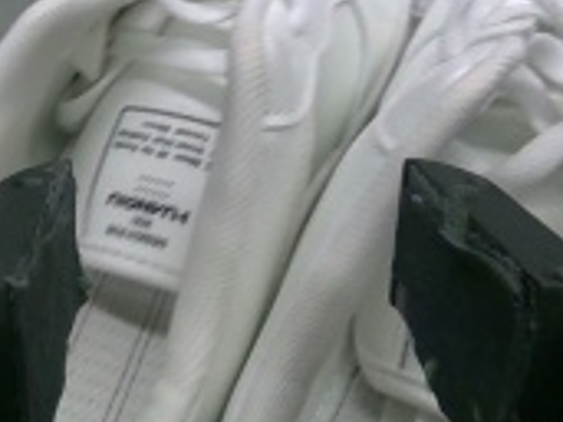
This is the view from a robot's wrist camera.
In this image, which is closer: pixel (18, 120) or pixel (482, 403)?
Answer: pixel (482, 403)
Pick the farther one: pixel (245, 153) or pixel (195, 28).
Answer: pixel (195, 28)
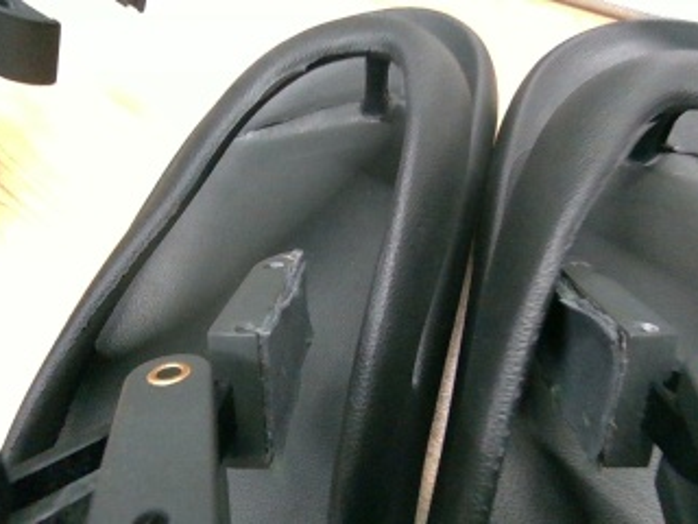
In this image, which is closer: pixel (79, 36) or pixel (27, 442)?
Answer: pixel (27, 442)
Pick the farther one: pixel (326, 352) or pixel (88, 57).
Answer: pixel (88, 57)
